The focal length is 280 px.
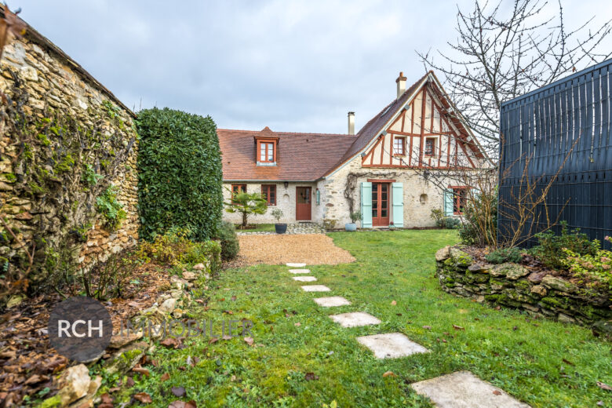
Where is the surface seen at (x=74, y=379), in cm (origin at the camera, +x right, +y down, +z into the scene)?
(-126, 95, 154)

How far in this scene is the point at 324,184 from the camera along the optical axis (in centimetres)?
1286

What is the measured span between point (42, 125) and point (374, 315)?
13.0ft

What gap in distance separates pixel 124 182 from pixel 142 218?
0.85 metres

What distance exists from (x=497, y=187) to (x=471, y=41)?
8.72 ft

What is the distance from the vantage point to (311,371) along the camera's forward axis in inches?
84.5

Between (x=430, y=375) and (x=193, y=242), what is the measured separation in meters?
4.69

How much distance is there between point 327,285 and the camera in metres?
4.64

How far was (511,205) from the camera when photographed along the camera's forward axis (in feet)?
14.9

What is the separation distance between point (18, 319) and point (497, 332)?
4122 mm

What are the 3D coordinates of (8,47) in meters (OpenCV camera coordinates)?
(-2.60, -1.37, 2.47)

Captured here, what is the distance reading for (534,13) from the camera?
4.47 metres

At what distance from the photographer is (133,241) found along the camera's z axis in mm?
5070

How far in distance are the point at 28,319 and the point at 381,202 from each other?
12643 mm

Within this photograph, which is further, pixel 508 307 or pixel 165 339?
pixel 508 307

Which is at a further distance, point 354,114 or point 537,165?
point 354,114

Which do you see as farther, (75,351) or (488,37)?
(488,37)

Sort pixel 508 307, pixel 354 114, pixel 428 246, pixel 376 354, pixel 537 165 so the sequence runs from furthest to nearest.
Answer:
pixel 354 114, pixel 428 246, pixel 537 165, pixel 508 307, pixel 376 354

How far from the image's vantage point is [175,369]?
207 centimetres

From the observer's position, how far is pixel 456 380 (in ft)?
6.64

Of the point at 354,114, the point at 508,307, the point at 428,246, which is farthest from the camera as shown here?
the point at 354,114

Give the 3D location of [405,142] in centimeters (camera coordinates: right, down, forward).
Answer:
(465, -289, 1329)

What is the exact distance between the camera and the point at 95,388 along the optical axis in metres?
1.63
